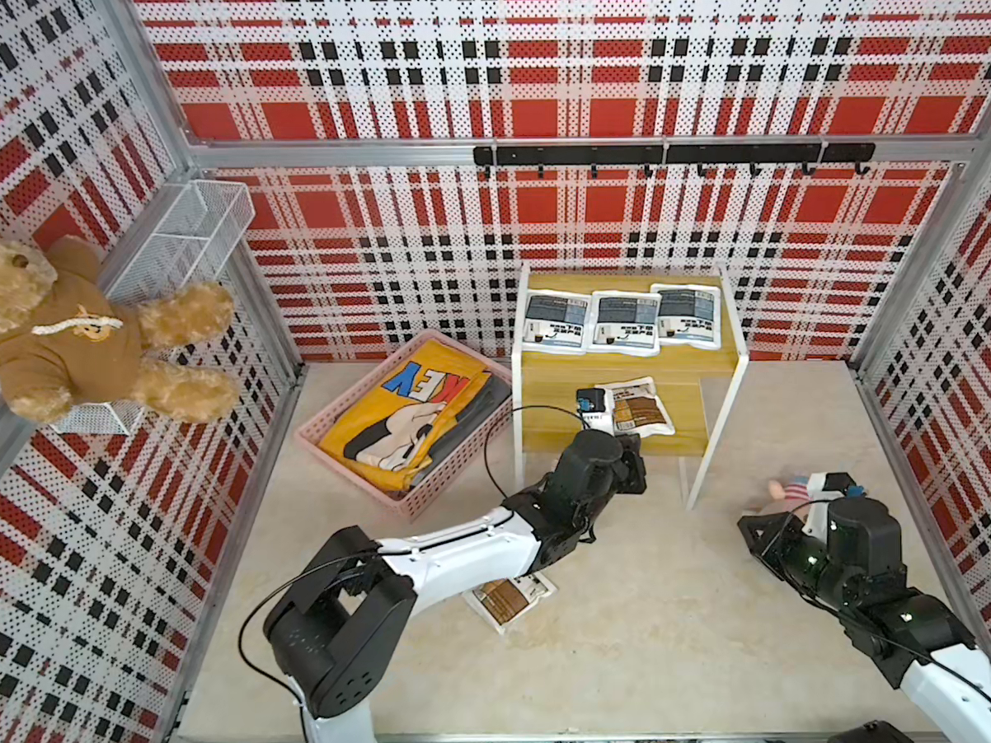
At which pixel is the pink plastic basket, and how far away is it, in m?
(309, 440), 1.034 m
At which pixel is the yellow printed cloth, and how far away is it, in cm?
(387, 436), 103.2 cm
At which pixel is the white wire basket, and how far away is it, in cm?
(190, 236), 78.9 cm
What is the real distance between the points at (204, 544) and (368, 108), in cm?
72.4
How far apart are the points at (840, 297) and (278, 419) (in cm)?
113.4
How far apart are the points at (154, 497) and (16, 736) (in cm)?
31.7
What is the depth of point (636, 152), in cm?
90.8
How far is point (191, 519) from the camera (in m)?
0.943
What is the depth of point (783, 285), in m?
1.155
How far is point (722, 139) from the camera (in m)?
0.924
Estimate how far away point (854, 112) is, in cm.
88.7
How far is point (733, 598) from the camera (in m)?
0.928
